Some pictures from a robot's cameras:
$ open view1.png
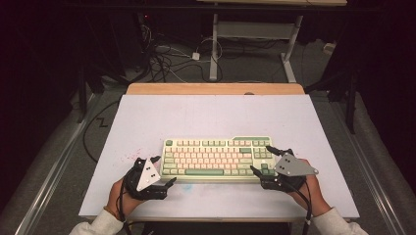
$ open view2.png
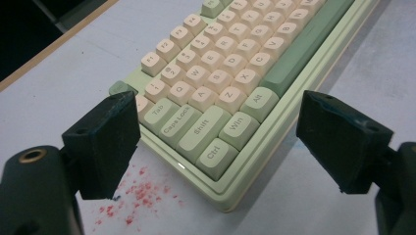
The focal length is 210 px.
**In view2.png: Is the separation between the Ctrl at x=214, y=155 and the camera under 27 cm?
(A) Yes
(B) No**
A

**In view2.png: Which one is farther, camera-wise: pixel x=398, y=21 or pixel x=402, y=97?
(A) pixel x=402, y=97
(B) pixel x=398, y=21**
B

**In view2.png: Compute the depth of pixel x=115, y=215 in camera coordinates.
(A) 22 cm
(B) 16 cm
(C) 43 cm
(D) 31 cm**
B

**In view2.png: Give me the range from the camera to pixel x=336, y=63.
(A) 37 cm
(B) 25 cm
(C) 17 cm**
C

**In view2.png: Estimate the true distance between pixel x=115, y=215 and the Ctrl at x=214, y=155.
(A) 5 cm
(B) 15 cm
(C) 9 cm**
C

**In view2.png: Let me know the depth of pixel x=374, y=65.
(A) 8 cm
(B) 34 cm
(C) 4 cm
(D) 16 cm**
D

